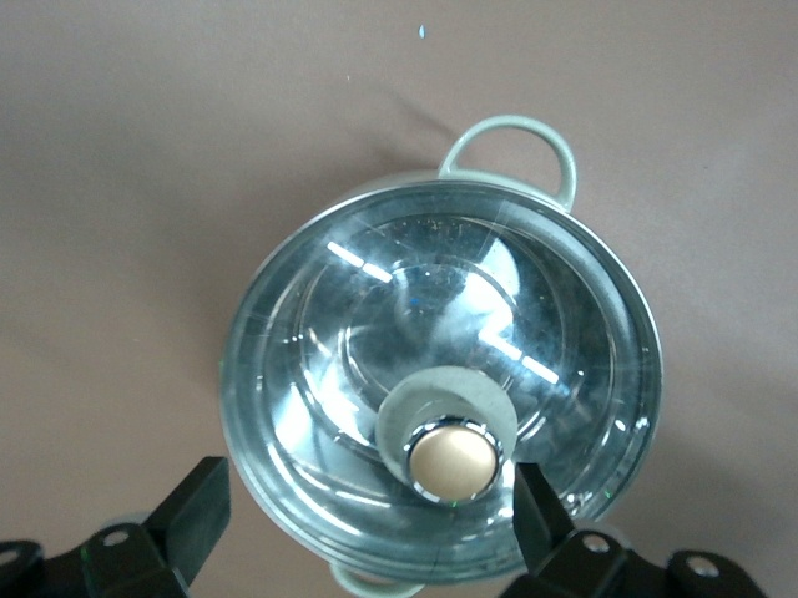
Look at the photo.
Tell me whether the tan knob is left or right of the end effector. Tell me briefly. -> Pretty sure it's right.
The lid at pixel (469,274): nearer than 15 in to the end effector's fingertips? -> Yes.
How far does the arm still need to advance before the fingertips are even with the tan knob? Tell me briefly. -> The tan knob: 1.5 in.
